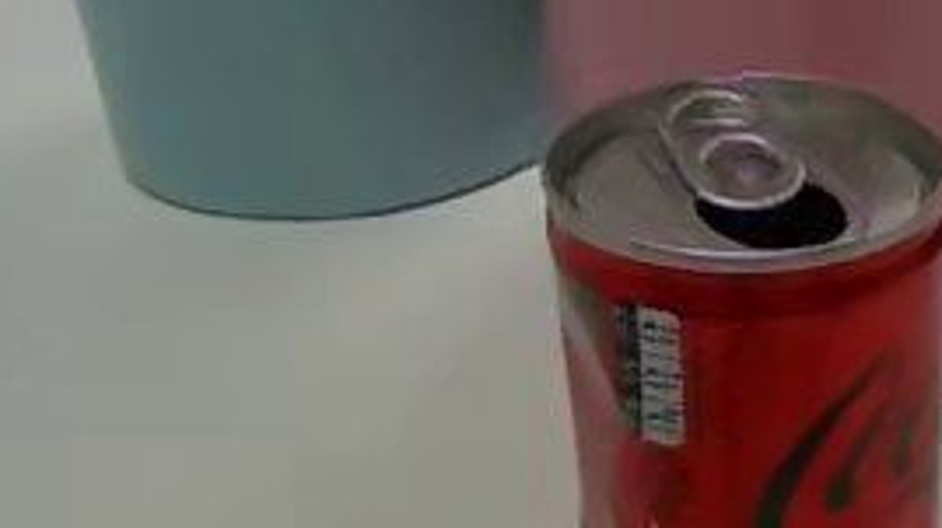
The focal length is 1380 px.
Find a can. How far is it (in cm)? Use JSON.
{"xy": [754, 326], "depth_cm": 15.7}
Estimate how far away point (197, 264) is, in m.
0.368
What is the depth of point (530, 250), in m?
0.369
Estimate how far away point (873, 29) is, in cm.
25.7
